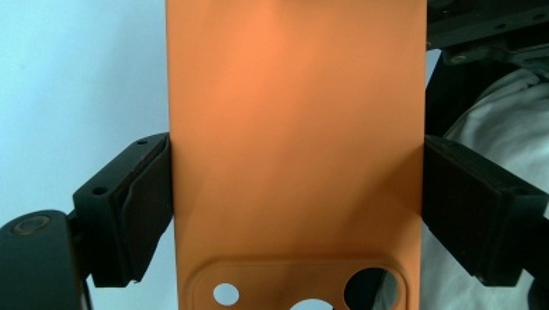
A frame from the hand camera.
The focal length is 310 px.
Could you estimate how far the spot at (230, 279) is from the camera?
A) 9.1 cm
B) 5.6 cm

A

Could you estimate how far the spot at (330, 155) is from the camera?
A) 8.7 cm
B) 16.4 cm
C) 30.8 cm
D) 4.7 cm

A

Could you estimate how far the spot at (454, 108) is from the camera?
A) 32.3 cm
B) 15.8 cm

A

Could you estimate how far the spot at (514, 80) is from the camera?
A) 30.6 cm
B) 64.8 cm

A

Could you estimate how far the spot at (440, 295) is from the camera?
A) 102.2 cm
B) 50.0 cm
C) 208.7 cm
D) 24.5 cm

D

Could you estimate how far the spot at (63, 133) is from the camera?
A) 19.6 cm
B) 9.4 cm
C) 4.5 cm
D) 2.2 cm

A

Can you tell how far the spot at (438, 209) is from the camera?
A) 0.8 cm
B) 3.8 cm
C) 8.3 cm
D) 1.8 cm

C

